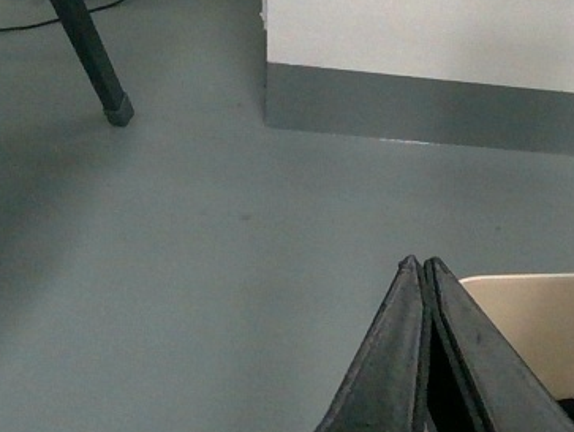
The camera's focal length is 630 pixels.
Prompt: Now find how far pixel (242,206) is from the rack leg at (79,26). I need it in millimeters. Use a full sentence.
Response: From the rack leg at (79,26) to pixel (242,206) it is 331mm.

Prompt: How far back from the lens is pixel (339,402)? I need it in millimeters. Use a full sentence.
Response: Pixel (339,402) sits 70mm from the camera.

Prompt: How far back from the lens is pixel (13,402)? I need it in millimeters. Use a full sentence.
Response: The range from the camera to pixel (13,402) is 706mm.

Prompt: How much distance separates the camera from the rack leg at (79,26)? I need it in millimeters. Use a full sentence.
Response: The range from the camera to the rack leg at (79,26) is 858mm.

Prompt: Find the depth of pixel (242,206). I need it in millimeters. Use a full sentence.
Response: From the lens, pixel (242,206) is about 933mm away.

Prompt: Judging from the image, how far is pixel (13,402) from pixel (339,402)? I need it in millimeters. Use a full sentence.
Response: Pixel (13,402) and pixel (339,402) sit about 719mm from each other.

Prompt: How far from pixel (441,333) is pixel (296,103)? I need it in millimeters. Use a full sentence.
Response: Taking depth into account, pixel (296,103) and pixel (441,333) are 966mm apart.

